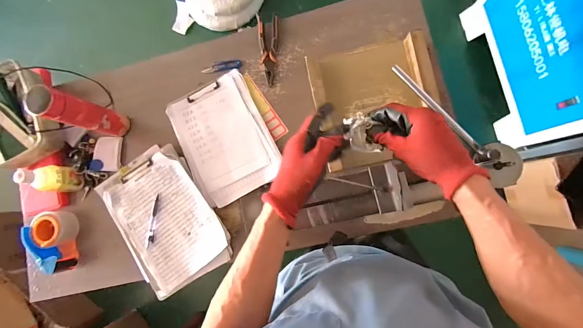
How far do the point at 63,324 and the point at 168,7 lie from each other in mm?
2020

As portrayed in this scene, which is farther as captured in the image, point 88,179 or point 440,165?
point 88,179

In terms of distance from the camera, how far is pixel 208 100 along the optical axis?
2.396ft

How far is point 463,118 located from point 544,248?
129.9cm

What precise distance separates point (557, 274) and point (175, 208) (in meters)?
0.701

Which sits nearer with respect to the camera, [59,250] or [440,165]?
[440,165]

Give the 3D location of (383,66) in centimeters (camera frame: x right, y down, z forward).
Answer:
(23.7, -25.1, 70.9)

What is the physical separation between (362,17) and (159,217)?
72.2 cm

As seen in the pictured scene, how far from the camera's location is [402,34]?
2.244 ft

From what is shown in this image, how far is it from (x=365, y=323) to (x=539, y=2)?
119.3cm

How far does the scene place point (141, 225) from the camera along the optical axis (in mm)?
702

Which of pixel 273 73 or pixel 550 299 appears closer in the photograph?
pixel 550 299

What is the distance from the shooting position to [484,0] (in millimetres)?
1132

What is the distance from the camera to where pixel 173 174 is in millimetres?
696

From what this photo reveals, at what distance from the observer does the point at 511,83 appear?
108.6 centimetres

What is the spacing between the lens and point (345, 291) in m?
0.331

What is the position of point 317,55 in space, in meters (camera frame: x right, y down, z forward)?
(0.067, -0.282, 0.722)

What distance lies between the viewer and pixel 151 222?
69.5 cm

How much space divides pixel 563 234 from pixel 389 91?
966 mm

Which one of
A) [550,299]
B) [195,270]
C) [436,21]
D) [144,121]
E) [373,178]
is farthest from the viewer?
[436,21]

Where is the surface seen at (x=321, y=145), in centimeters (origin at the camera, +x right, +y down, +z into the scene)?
(3.9, -2.4, 36.2)

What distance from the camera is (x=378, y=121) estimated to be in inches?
15.15

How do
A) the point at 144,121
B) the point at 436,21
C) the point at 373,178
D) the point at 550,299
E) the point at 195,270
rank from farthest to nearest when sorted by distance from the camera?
the point at 436,21
the point at 144,121
the point at 195,270
the point at 373,178
the point at 550,299
